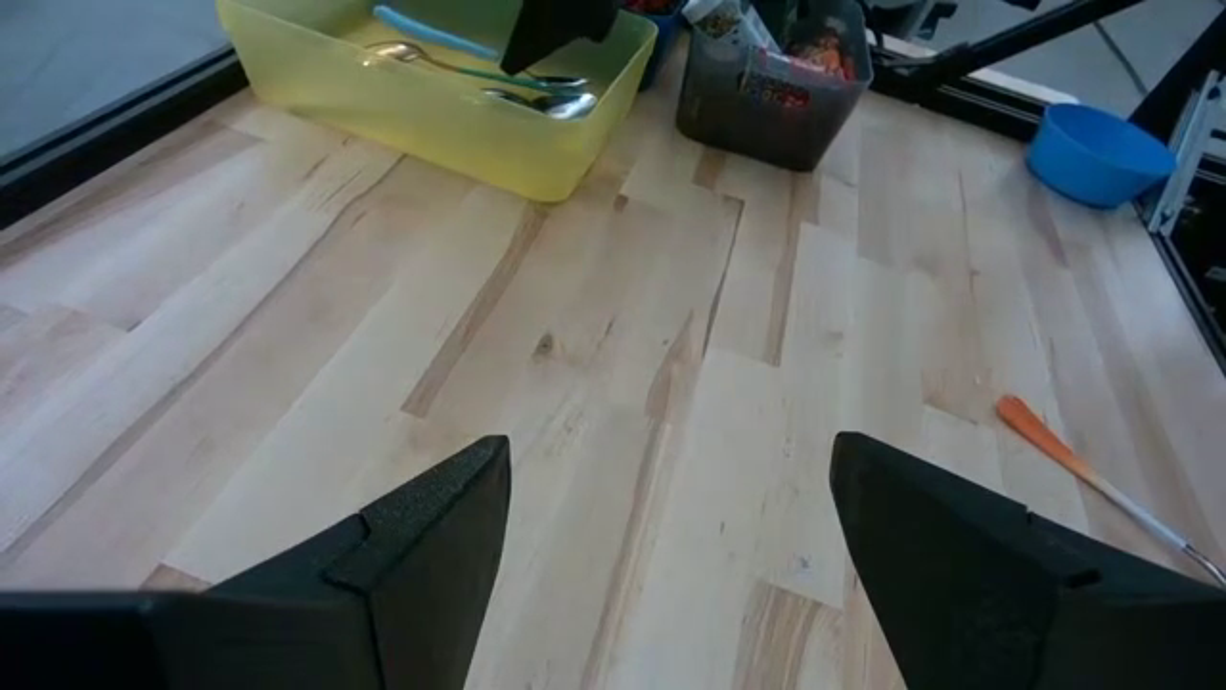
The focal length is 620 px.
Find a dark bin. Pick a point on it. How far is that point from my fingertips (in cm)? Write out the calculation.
Where the fingertips would meet: pixel (676, 459), depth ≈ 11.0 cm
Dark bin: pixel (776, 133), depth ≈ 48.2 cm
Forward = object depth - fingertip depth = 48.2 - 11.0 = 37.2 cm
Right of the fingertips ≈ 11.3 cm
Down from the fingertips ≈ -18.9 cm
Total distance = √(forward² + right² + down²) = √(37.2² + 11.3² + (-18.9)²) = 43.2 cm
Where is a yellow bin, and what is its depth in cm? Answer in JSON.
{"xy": [414, 106], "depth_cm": 38.5}
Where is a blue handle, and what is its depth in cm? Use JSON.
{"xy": [453, 41], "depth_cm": 52.1}
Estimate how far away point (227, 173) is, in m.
0.371
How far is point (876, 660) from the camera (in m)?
0.257
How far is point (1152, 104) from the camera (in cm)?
59.8
